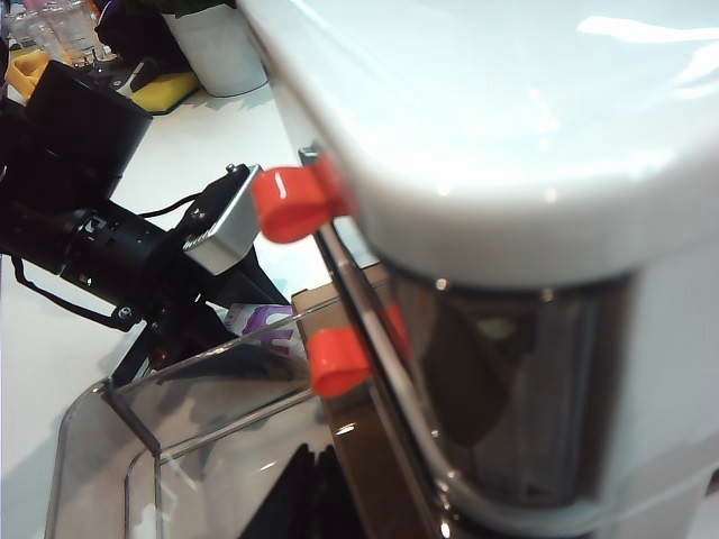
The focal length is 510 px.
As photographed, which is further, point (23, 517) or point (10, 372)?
point (10, 372)

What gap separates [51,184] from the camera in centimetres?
27.0

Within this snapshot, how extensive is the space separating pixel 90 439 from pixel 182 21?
0.71 m

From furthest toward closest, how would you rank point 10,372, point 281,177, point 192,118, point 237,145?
point 192,118, point 237,145, point 10,372, point 281,177

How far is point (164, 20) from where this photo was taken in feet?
2.55

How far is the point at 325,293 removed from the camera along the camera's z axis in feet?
0.90

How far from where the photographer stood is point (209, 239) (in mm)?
254

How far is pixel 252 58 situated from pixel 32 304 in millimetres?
501

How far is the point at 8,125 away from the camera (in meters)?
0.26

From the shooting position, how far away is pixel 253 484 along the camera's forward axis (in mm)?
296

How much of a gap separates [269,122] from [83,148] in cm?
46.8

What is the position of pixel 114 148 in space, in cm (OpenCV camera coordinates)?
(-13.4, -6.4, 27.4)

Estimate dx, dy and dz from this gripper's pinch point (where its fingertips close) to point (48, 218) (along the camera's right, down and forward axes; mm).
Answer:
(-160, -63, 178)

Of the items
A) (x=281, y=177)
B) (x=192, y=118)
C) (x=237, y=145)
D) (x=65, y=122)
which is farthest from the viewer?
(x=192, y=118)

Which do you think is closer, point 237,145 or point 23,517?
point 23,517

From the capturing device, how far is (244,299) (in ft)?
1.13

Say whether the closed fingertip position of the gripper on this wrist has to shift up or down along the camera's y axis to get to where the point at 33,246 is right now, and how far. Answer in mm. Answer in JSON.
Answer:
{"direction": "up", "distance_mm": 49}

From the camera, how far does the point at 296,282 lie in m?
0.43

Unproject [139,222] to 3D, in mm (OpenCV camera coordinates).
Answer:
(-126, -25, 286)

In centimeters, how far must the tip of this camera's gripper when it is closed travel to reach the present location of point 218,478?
23.5

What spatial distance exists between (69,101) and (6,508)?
25.4 centimetres

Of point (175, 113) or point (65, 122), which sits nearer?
point (65, 122)

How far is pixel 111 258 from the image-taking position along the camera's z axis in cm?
27.6

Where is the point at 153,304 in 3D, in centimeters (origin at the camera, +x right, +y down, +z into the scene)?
(-12.3, 2.1, 29.6)

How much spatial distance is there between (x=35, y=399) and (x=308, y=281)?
8.82 inches

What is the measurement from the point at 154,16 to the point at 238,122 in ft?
0.93
